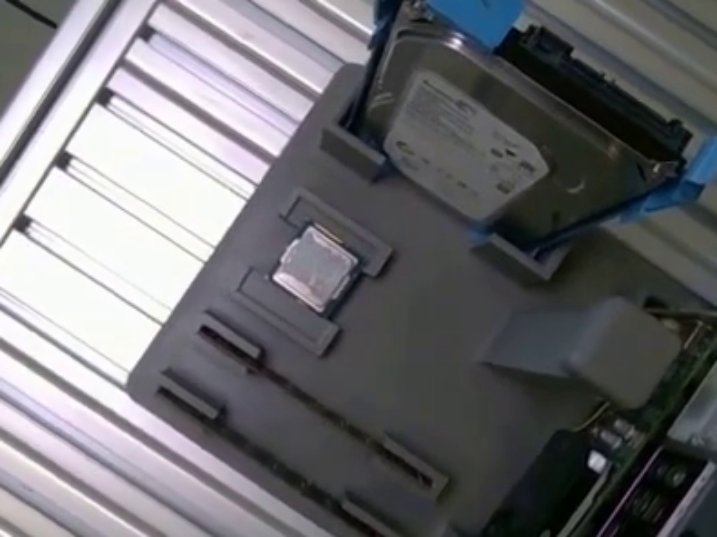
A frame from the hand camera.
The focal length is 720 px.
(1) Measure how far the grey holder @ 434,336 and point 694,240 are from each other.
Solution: 14.6 cm
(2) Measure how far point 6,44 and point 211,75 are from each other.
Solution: 88.9 cm
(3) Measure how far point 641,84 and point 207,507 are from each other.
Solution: 31.5 cm
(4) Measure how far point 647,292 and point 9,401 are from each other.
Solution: 32.0 cm
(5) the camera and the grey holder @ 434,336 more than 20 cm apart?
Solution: yes
